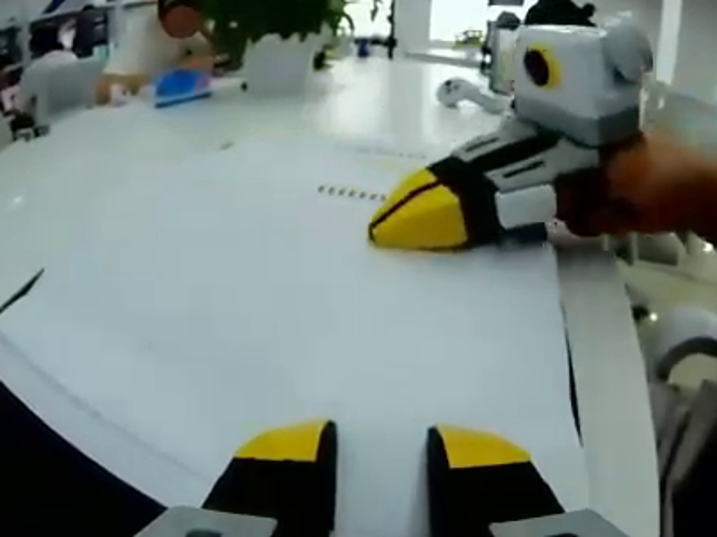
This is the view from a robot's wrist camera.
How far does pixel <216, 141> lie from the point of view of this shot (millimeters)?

412 mm

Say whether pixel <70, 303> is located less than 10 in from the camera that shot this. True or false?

True

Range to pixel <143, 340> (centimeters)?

15.2 cm

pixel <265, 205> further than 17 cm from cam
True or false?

True

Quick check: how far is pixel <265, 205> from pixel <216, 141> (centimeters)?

21.2 cm

